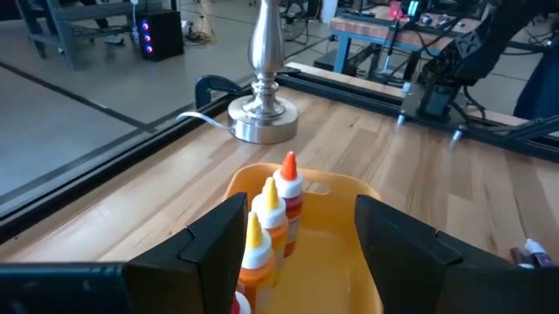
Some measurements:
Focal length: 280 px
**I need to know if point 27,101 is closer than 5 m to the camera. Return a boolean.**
True

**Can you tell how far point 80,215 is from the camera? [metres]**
I'd say 0.325 m.

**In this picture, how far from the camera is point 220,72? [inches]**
130.4 in from the camera.

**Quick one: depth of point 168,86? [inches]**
The depth is 112.9 in.

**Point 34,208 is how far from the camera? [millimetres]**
About 304 mm.

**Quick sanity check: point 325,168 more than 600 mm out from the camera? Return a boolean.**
False

